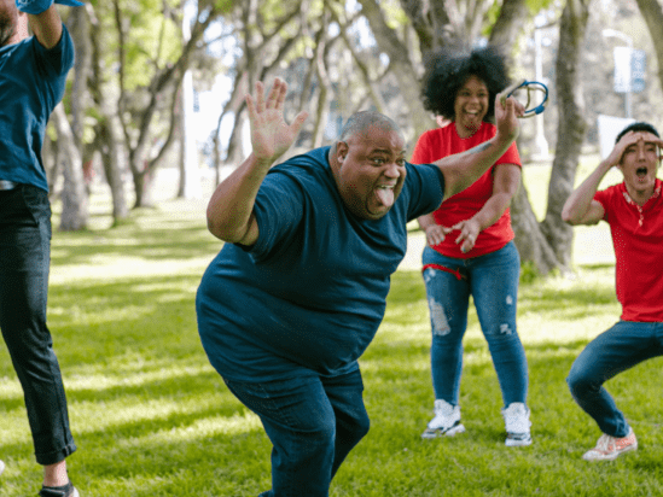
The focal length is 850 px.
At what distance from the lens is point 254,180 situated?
8.42ft

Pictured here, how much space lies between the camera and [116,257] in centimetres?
1635

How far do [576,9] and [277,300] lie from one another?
847 centimetres

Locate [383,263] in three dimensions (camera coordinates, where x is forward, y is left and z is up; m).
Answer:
(3.19, -0.20, -0.06)

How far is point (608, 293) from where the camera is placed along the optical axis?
989cm

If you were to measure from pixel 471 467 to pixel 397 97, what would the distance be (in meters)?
70.3

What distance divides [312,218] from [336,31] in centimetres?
2307

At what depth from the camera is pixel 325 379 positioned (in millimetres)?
3346

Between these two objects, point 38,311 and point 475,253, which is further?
point 475,253

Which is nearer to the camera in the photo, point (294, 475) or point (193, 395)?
point (294, 475)

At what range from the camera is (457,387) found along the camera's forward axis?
525 cm

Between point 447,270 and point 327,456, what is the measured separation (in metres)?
2.15

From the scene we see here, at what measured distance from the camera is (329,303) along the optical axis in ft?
10.2

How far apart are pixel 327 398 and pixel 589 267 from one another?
970 cm

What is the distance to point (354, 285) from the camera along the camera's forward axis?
3116 millimetres

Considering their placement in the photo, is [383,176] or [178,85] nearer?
[383,176]

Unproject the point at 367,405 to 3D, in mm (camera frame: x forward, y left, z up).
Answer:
(5994, -257, -1108)

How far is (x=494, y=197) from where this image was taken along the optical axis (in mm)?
4705

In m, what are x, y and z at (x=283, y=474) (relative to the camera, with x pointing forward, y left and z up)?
(3.14, 0.18, -0.83)

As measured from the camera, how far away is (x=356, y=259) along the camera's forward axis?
10.1 ft

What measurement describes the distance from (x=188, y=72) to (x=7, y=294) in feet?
101

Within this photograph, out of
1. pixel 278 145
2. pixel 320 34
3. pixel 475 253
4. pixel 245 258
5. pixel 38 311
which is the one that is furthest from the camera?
pixel 320 34

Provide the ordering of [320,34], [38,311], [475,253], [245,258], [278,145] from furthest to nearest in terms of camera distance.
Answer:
1. [320,34]
2. [475,253]
3. [38,311]
4. [245,258]
5. [278,145]
